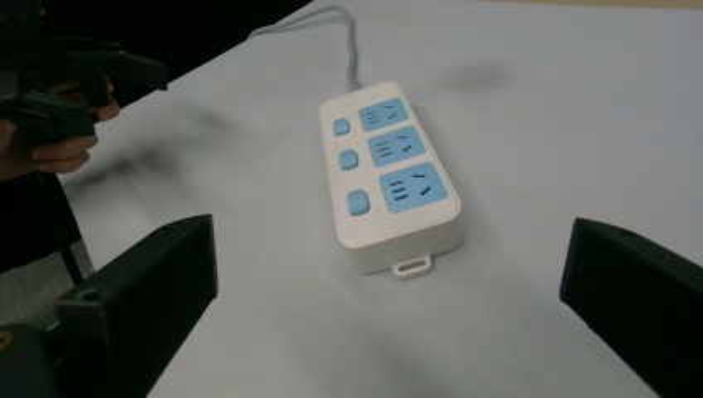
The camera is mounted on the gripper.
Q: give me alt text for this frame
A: A white power strip with blue sockets and switches sits on a white table between dark gripper jaws.
Q: distance from camera to the strip at (387, 174) in inches? Leave out the unit.
A: 9
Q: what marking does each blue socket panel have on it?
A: Each panel has a set of dark, narrow slots for plug pins, some of them slanted.
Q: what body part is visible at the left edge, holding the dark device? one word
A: Hand
